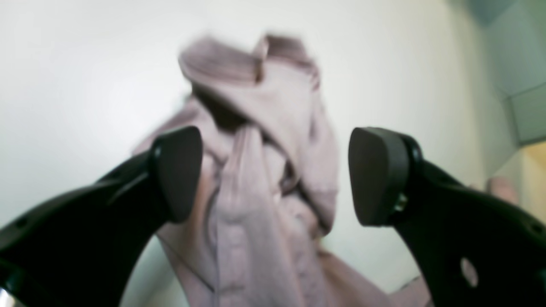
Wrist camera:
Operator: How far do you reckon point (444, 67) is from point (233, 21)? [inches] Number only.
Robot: 14.3
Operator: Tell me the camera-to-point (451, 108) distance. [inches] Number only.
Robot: 14.3
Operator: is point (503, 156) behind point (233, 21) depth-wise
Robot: Yes.
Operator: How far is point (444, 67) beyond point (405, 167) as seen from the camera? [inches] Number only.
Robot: 12.3
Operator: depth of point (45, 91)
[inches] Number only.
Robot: 5.7
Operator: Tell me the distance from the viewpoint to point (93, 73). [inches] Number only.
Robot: 6.3
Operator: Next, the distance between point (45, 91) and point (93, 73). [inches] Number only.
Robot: 1.1
